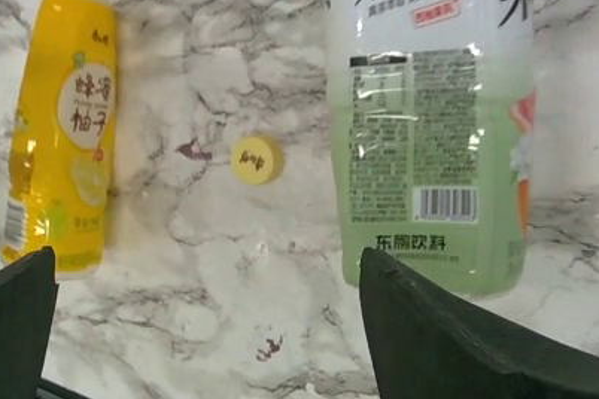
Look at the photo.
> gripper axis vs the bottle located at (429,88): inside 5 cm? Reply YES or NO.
NO
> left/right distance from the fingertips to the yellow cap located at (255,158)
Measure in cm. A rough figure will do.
right 2 cm
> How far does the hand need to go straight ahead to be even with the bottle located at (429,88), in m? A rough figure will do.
0.09 m
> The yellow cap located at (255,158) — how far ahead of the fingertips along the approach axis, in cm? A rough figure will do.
15 cm
